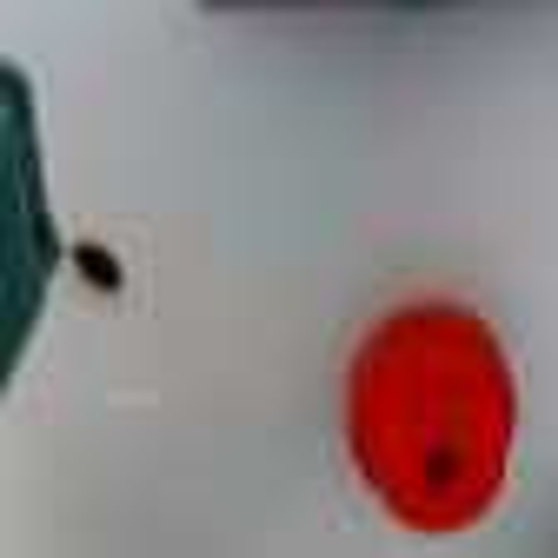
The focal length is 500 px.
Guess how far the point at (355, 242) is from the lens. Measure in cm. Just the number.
22.6

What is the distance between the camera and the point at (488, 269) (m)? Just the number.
0.232

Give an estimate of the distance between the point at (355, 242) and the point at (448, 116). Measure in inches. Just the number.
2.8

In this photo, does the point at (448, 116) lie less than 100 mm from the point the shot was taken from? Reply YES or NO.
NO.

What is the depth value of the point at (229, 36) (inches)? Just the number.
7.9

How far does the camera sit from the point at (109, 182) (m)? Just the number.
0.217

